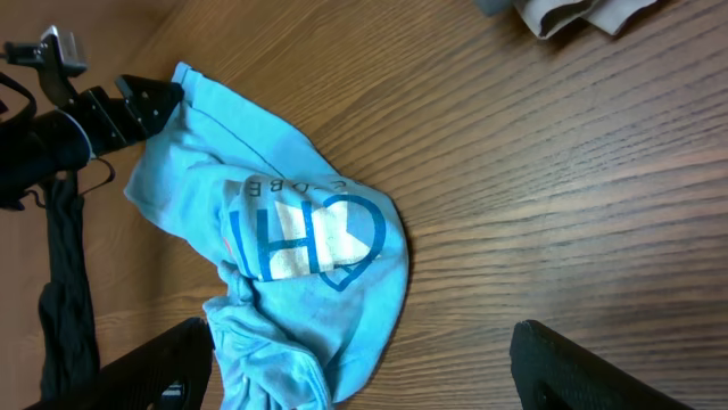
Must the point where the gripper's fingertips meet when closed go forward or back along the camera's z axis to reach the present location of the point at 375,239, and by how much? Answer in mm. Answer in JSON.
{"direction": "forward", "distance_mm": 167}

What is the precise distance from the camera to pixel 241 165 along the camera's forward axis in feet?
1.251

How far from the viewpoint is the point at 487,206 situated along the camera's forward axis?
0.240 metres

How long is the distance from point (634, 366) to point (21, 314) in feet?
3.597

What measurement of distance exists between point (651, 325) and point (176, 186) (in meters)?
0.442

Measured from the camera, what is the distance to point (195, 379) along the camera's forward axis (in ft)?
0.281

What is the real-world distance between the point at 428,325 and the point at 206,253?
267mm

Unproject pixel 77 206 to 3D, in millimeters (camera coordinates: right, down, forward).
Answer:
(-501, 6, 647)

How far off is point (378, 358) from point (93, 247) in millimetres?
563

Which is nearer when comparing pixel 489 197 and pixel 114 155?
pixel 489 197

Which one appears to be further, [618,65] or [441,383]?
[441,383]

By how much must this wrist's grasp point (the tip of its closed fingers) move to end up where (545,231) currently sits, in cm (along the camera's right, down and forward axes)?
(11.1, -1.8, 12.5)

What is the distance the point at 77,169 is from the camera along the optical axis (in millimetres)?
386

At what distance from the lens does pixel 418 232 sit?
0.880 ft

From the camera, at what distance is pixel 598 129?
0.679ft

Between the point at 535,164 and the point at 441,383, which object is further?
the point at 441,383

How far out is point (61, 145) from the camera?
1.183ft

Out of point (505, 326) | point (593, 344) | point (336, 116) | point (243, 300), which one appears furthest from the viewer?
point (336, 116)

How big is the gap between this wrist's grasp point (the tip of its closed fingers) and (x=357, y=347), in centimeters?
19.6

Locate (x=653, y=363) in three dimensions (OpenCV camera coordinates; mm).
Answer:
(150, 82, 187)

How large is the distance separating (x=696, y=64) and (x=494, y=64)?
102 mm

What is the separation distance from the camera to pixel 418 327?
0.865 ft

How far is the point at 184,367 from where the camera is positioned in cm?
8.1

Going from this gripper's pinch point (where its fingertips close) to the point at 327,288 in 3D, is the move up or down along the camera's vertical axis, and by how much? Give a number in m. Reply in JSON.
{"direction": "down", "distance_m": 0.026}

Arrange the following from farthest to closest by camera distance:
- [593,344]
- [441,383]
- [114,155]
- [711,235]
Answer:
1. [114,155]
2. [441,383]
3. [593,344]
4. [711,235]

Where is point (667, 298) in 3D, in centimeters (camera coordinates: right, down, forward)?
(15.5, 4.8, 18.5)

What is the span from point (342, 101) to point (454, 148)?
11.1 centimetres
